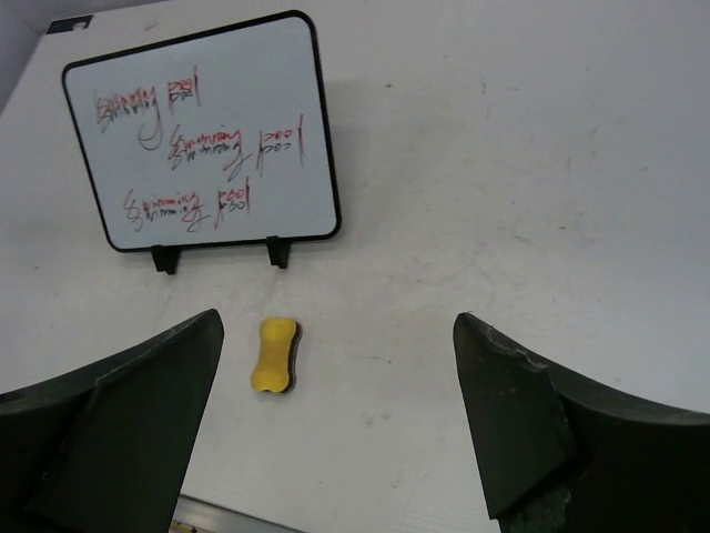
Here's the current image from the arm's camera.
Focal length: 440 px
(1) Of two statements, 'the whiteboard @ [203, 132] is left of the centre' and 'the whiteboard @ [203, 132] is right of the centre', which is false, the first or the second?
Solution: the second
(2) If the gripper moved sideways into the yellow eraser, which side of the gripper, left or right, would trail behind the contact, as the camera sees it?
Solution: right
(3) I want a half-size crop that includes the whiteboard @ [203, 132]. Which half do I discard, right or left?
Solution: right
